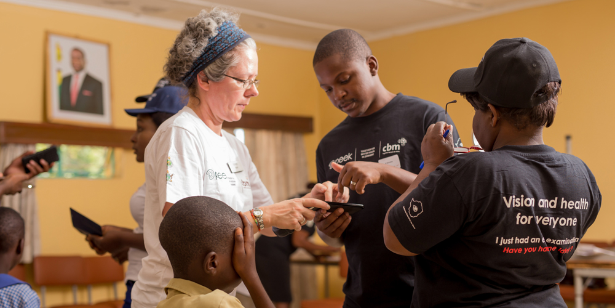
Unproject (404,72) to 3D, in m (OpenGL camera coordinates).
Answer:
(1.32, 1.09, -6.86)

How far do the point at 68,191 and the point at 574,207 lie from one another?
5260 millimetres

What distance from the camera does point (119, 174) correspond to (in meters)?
5.82

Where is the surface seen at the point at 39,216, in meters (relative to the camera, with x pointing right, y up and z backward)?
(-2.75, -0.64, -5.21)

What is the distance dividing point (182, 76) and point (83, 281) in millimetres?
4018

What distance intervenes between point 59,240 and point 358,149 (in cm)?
439

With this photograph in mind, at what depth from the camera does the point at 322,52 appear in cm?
216

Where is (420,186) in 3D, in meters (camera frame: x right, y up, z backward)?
(0.29, -0.08, -1.31)

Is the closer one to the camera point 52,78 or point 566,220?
point 566,220

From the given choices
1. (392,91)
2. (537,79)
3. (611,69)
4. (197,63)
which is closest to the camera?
(537,79)

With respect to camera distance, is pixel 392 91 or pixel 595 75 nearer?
pixel 595 75

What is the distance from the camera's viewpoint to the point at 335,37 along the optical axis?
2.17 m

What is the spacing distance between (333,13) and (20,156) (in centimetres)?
420

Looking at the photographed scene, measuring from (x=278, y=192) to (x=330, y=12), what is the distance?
2486 mm

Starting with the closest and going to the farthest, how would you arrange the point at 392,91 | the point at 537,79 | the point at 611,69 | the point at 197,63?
1. the point at 537,79
2. the point at 197,63
3. the point at 611,69
4. the point at 392,91

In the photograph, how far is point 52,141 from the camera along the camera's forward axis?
17.3 ft

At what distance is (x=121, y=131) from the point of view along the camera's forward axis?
18.7 ft

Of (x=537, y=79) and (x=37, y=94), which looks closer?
(x=537, y=79)

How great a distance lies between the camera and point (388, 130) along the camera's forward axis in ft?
6.62

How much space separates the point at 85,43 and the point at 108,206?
1.82 m

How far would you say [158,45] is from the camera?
6207 mm

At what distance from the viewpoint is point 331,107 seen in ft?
25.0

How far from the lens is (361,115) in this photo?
2.16m
